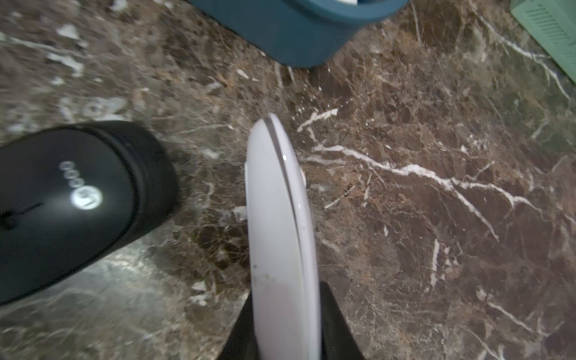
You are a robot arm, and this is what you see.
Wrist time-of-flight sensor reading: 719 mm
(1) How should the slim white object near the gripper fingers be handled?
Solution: Grip it gently but firmly on its sides, since its smooth, curved surface could slip.
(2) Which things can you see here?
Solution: I can see a black mouse, a slim curved white object by the dark gripper fingers, part of a blue container and the corner of a pale green item, all over a brown marbled surface.
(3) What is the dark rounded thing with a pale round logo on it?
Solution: It looks like a black computer mouse.
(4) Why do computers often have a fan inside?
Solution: A fan moves air over the hot parts, such as the processor, to keep them from overheating.
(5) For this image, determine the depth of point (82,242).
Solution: Approximately 8.6 cm.
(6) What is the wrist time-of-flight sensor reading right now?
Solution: The wrist time-of-flight sensor reads 719 mm.
